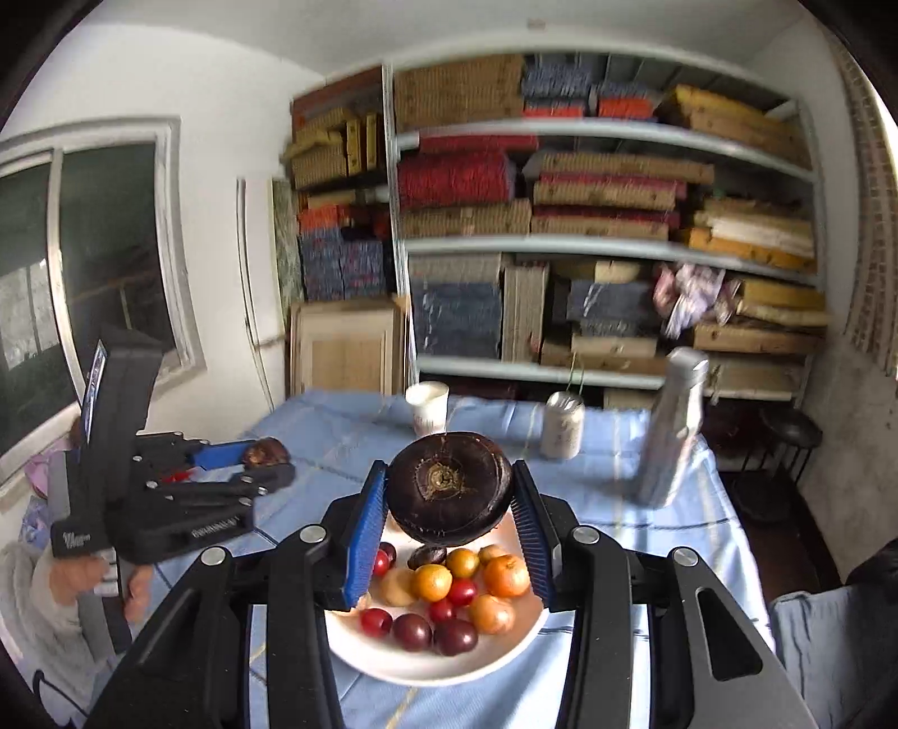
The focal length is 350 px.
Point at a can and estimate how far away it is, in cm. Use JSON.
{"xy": [566, 411], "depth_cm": 48.9}
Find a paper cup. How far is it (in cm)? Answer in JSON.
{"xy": [428, 398], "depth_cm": 58.8}
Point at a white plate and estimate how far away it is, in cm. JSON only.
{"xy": [381, 659], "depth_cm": 23.5}
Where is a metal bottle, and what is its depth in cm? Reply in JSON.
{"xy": [674, 424], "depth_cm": 35.0}
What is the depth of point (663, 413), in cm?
36.2
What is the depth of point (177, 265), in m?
1.059
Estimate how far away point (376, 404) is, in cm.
73.2
